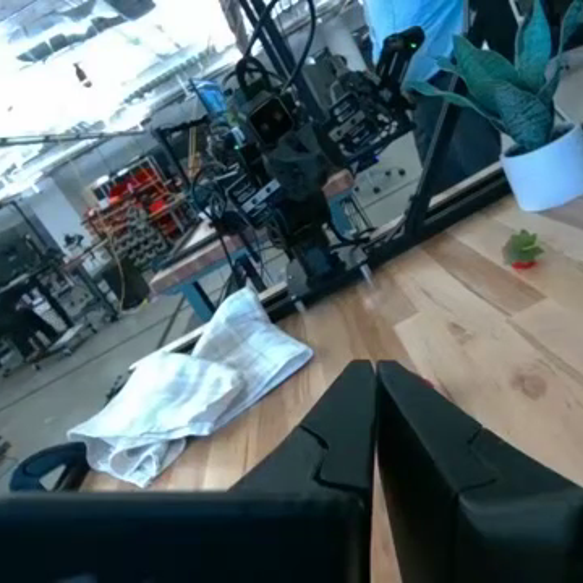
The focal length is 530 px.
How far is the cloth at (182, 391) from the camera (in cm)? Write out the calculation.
Actual size: about 27.8 cm
Edges: (89, 463), (273, 323)
Apparent size = sqrt((273 - 89)^2 + (463 - 323)^2) = 231 px
Distance = focal length * actual size / apparent size = 530 * 27.8 / 231 = 63.8 cm
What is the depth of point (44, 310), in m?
5.072
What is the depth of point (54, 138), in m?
4.606
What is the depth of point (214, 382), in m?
0.599
